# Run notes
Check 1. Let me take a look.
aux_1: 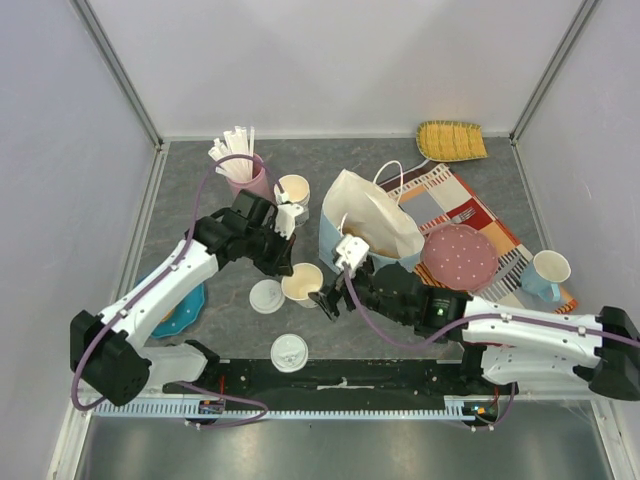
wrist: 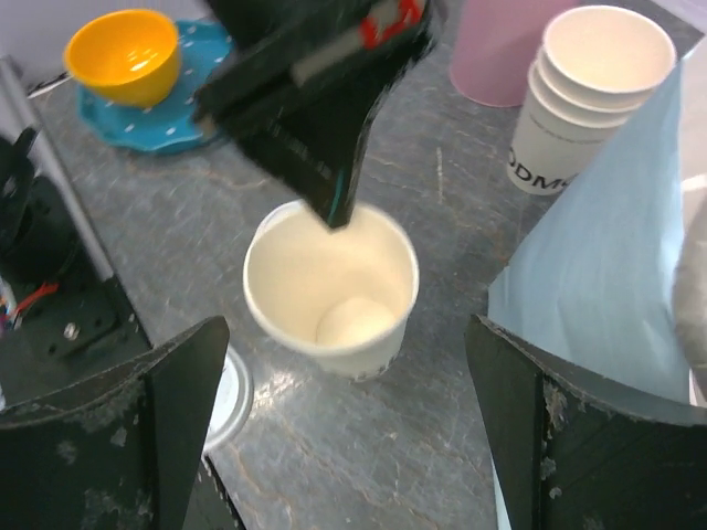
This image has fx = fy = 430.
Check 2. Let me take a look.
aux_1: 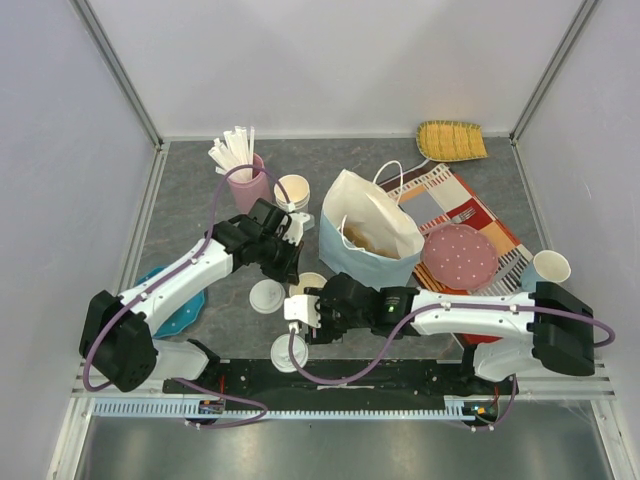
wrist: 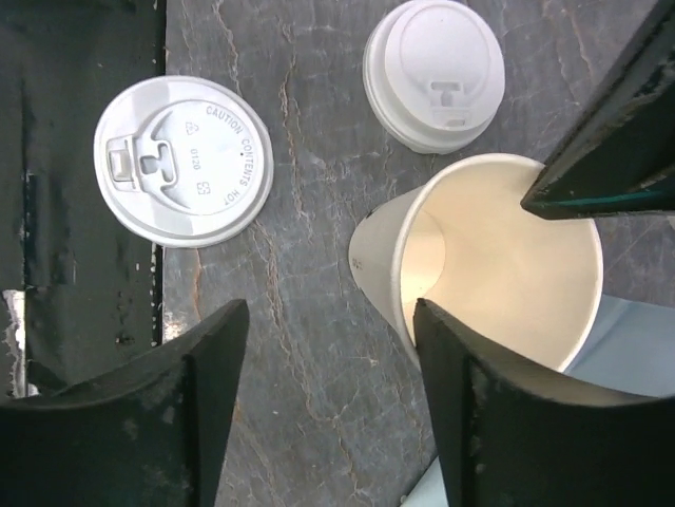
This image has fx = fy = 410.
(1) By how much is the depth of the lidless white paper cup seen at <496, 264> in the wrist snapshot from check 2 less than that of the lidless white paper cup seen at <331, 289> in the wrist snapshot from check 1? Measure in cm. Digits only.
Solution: 9.7
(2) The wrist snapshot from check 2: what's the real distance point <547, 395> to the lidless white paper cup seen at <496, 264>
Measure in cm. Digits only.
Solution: 14.0
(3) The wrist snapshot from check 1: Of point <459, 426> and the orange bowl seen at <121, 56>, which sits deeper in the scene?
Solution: orange bowl seen at <121, 56>
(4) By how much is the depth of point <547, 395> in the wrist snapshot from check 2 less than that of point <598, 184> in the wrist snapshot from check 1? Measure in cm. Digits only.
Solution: 10.1
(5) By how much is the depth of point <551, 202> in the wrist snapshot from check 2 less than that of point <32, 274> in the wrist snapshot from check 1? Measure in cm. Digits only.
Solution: 21.4
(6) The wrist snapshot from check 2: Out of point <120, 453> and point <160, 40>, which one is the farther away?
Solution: point <160, 40>
